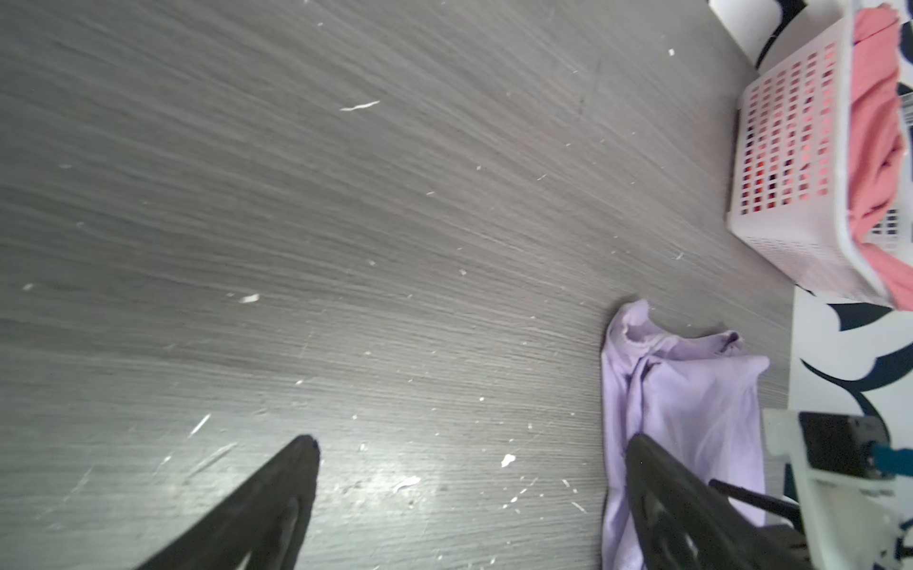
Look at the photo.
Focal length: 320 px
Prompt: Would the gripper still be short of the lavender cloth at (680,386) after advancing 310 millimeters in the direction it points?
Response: No.

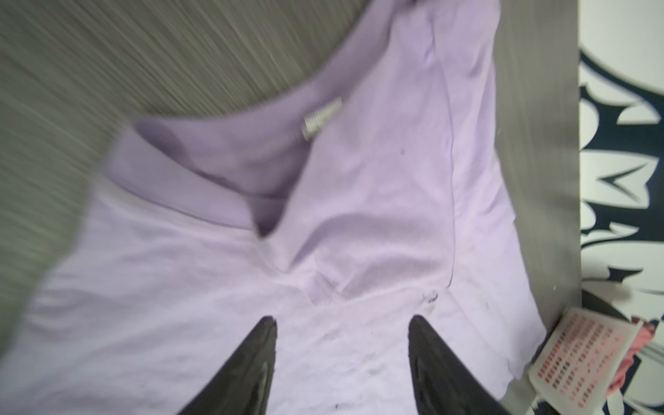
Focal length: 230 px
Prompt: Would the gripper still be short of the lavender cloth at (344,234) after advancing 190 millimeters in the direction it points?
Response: No.

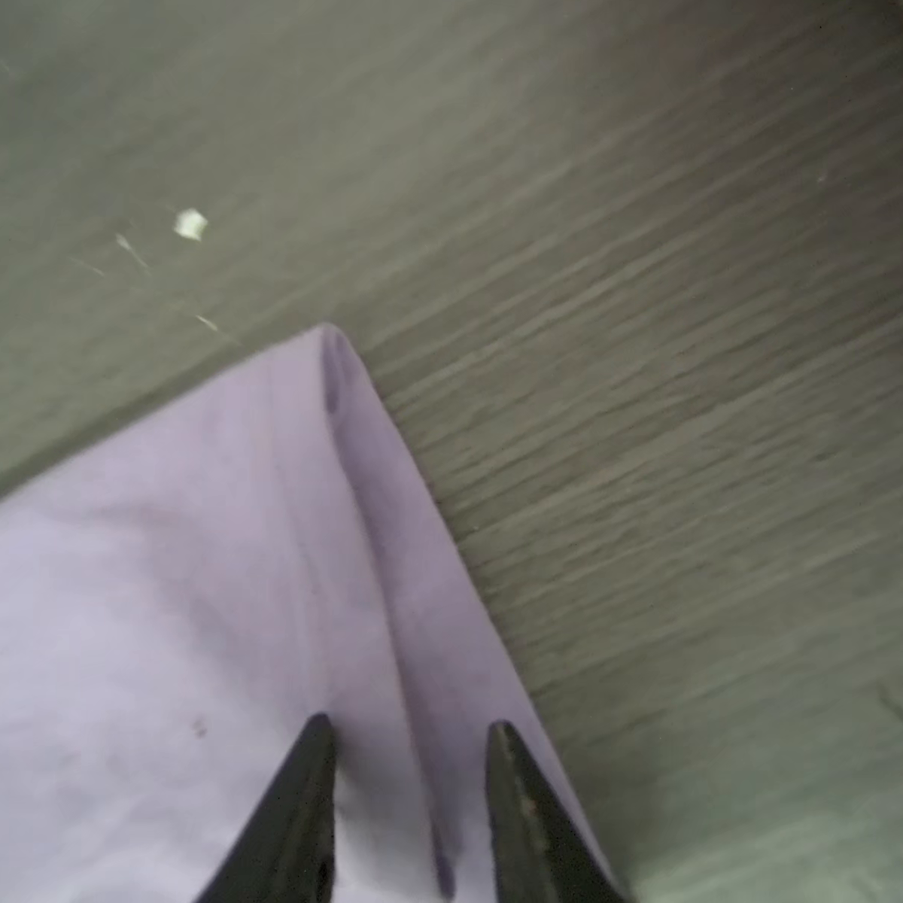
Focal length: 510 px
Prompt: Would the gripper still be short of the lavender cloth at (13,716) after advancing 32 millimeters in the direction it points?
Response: No.

